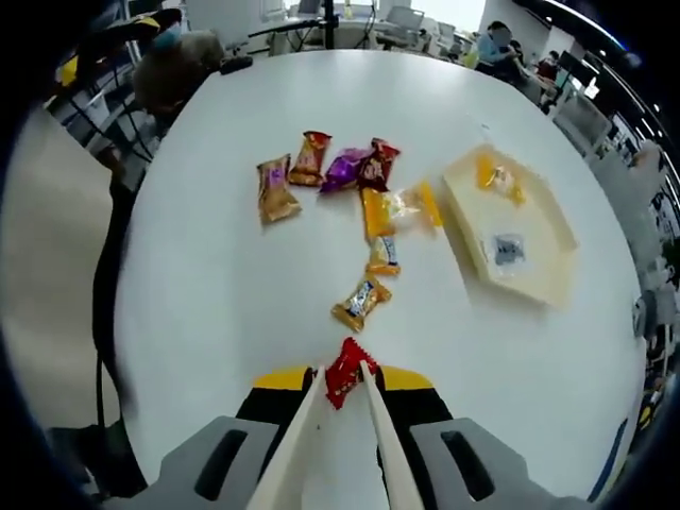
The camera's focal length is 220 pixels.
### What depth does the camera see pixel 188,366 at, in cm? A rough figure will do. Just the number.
15

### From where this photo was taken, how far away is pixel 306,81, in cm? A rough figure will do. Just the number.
34

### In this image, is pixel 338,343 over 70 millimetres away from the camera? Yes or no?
Yes

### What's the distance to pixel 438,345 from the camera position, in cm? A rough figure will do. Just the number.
16

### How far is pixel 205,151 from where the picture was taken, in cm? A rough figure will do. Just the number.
25

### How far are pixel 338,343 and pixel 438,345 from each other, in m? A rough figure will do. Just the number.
0.08

